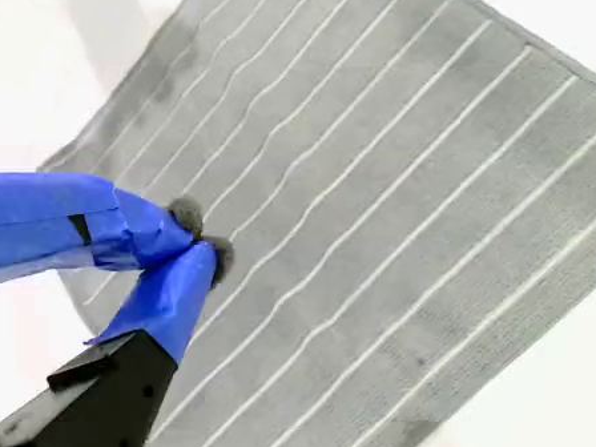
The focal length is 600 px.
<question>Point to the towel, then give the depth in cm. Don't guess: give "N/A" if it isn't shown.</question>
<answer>[394, 201], 29 cm</answer>
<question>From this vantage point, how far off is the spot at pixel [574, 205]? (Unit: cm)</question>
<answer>~26 cm.</answer>
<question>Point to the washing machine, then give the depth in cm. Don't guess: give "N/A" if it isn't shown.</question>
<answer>N/A</answer>
